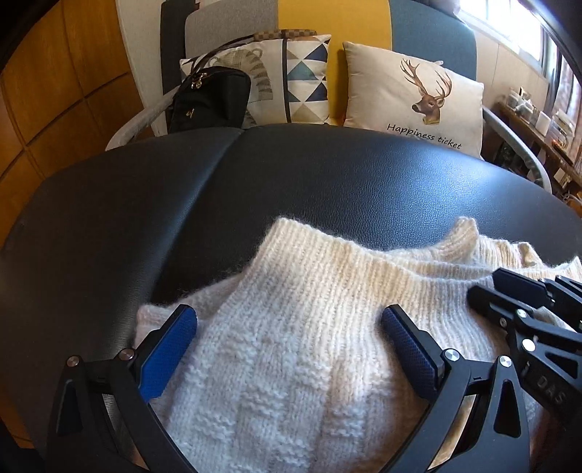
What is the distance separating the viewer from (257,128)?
28.4 centimetres

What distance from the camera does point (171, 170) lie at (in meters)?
0.241

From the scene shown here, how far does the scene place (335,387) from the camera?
0.084 m

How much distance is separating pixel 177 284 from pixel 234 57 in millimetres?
692

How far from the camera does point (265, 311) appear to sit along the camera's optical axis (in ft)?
0.356

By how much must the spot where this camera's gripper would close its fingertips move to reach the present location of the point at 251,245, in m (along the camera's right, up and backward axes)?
(-0.027, 0.032, -0.037)

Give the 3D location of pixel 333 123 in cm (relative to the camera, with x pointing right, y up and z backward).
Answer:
(15.2, 39.0, -65.4)

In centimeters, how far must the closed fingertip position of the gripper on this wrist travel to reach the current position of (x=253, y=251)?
5.1

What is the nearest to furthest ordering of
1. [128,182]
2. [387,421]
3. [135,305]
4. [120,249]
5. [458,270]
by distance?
[387,421] < [458,270] < [135,305] < [120,249] < [128,182]

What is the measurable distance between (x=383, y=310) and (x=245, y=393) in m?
0.079

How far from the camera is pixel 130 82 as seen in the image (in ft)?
2.624

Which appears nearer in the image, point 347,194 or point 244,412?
point 244,412

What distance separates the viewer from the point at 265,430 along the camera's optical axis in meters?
0.073

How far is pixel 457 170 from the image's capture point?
0.216m

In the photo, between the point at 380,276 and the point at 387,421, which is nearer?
the point at 387,421

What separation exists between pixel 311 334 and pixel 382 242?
0.318 feet

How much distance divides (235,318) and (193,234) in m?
0.100

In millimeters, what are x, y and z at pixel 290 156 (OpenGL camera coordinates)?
(3, 94, -233)

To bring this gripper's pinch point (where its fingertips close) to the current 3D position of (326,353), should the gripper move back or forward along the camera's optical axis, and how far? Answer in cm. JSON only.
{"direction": "back", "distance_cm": 3.5}

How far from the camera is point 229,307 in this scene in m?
0.110

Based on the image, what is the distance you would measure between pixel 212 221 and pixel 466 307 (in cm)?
20.4

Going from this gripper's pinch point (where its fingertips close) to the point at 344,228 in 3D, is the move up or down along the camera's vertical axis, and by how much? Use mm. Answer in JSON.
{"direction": "up", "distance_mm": 46}

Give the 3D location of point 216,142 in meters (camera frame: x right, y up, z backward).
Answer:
(-0.094, 0.133, -0.268)

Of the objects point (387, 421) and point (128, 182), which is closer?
point (387, 421)

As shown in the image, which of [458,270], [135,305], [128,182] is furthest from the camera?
[128,182]

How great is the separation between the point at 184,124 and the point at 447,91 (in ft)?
2.690

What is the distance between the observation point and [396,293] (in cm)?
11.5
